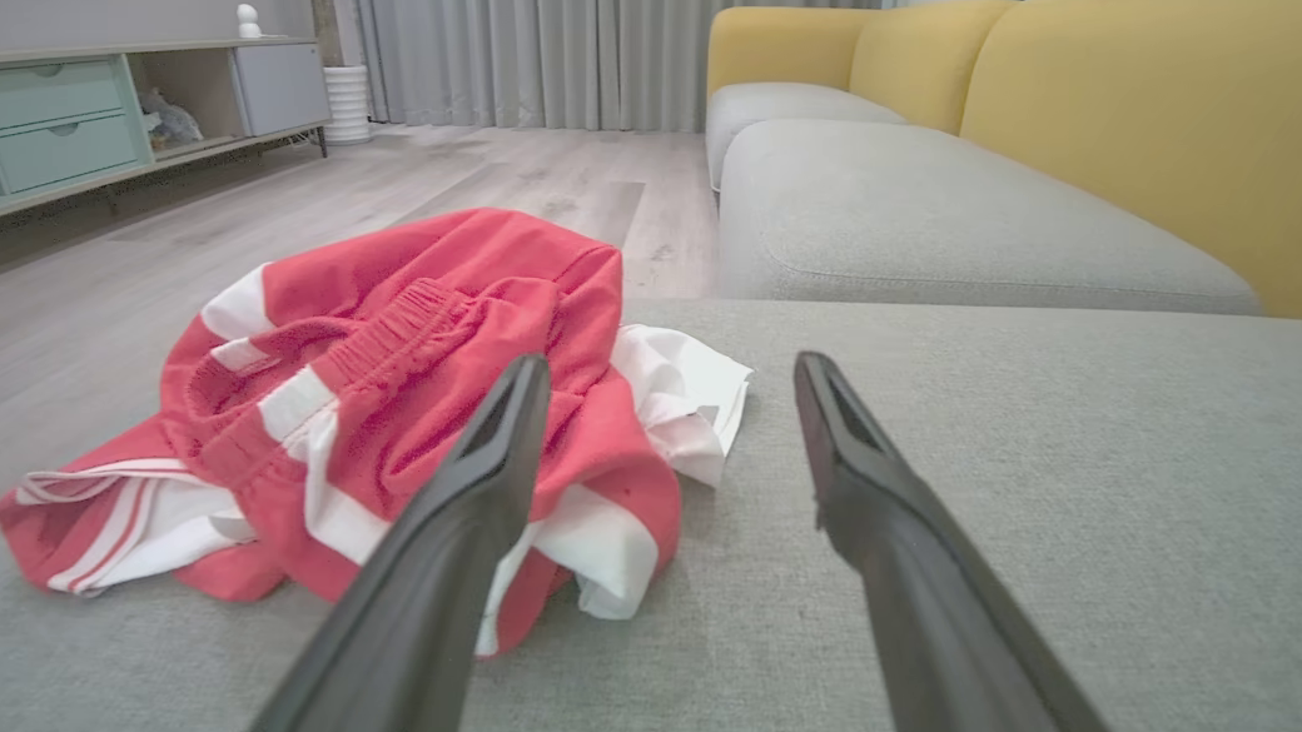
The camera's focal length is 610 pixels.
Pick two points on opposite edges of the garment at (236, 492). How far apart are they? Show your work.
Physical span ≈ 24.1 cm
Endpoints: (11, 549), (633, 392)
Span in pixels = √((633 - 11)² + (549 - 392)²) = 642 px
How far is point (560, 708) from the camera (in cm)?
17.6
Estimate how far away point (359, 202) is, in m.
2.068
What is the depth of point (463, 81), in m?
3.562
